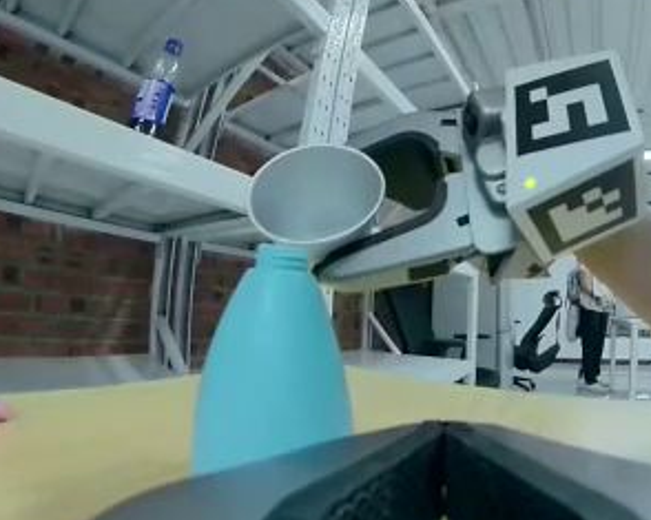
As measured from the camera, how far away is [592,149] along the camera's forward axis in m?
0.103

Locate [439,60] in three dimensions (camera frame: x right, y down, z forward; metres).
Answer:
(0.402, -0.804, 1.162)

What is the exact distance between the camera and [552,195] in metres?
0.116

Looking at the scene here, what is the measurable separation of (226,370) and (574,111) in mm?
192

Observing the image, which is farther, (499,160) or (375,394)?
(375,394)

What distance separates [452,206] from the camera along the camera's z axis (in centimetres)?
17.7

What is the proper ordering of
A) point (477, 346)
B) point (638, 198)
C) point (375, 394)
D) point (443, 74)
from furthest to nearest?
1. point (477, 346)
2. point (443, 74)
3. point (375, 394)
4. point (638, 198)

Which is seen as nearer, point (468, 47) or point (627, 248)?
point (627, 248)

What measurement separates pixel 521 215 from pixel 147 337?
1.120 meters

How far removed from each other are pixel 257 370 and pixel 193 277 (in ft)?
3.246

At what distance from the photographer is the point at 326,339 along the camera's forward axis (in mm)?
160

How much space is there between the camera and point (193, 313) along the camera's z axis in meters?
1.137

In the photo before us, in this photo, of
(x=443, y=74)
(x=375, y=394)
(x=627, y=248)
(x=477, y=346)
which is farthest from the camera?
(x=477, y=346)

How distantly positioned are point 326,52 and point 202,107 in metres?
0.581

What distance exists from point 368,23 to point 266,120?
51.0 centimetres

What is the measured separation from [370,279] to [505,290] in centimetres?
232.8

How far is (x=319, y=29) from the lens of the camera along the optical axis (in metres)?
0.644

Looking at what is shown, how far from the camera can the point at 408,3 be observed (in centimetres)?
92.9

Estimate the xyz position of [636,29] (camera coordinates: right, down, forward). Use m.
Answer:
(2.066, -1.758, 1.411)

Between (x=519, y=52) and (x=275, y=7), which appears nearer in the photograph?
(x=275, y=7)

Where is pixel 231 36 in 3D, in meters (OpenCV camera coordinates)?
(-0.256, -0.523, 0.753)

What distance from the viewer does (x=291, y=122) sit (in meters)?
1.136

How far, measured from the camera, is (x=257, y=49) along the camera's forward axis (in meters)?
0.782
